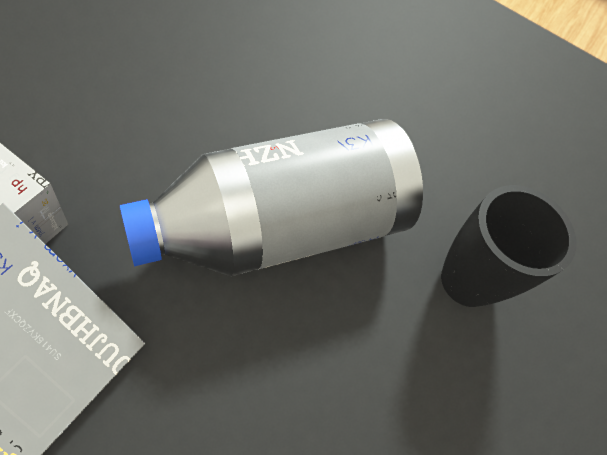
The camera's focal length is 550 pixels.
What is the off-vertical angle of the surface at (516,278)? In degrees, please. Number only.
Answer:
1
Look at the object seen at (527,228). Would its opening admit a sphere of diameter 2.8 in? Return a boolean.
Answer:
False
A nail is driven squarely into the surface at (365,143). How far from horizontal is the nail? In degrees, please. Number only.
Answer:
81
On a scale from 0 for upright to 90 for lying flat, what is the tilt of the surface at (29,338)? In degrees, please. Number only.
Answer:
61
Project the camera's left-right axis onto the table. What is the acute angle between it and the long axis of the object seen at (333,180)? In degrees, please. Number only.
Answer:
20
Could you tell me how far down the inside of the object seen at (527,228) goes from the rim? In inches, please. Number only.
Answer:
2.5
